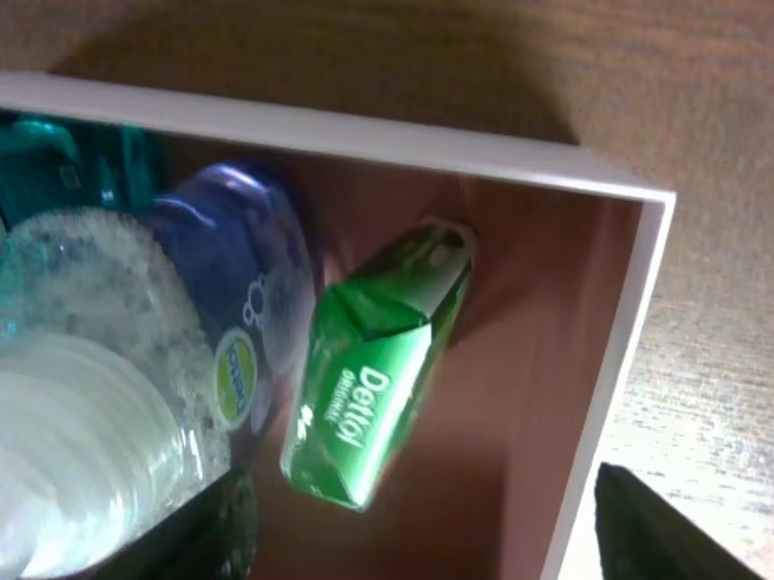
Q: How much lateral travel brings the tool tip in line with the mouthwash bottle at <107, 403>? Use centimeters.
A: Left: 5.3 cm.
